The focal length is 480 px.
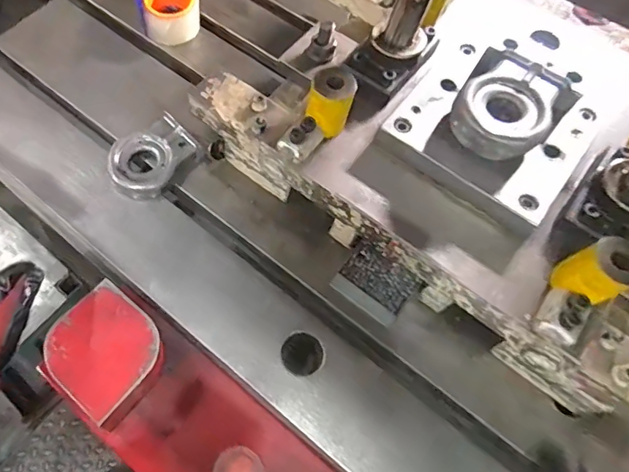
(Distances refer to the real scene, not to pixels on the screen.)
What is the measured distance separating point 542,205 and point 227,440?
457 mm

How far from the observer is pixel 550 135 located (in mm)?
624

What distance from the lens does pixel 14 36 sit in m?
0.72

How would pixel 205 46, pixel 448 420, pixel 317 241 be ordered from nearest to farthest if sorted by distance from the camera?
pixel 448 420
pixel 317 241
pixel 205 46

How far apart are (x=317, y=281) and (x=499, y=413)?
0.809 ft

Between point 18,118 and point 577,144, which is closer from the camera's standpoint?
point 577,144

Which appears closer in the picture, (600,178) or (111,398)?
(111,398)

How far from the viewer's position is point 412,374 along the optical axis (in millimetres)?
589

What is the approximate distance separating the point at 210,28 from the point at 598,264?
0.64 meters

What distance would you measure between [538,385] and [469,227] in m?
0.20

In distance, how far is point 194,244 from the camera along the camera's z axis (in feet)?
2.05

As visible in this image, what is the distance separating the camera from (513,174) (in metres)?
0.59

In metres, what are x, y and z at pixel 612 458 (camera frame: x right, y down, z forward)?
(0.321, 0.245, 0.611)

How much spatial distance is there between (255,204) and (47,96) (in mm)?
405

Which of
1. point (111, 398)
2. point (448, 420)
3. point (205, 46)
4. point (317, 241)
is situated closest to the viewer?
point (111, 398)

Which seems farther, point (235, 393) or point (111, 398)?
point (235, 393)

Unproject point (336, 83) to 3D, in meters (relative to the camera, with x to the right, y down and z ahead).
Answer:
(0.021, -0.173, 0.552)

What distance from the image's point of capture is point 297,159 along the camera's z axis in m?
0.57

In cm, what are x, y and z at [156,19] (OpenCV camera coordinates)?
(-26.3, -36.1, 75.4)

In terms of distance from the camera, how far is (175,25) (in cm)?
75.5

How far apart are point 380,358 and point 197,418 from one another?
0.781 ft

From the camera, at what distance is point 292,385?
1.914ft

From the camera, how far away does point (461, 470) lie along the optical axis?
56.0 centimetres
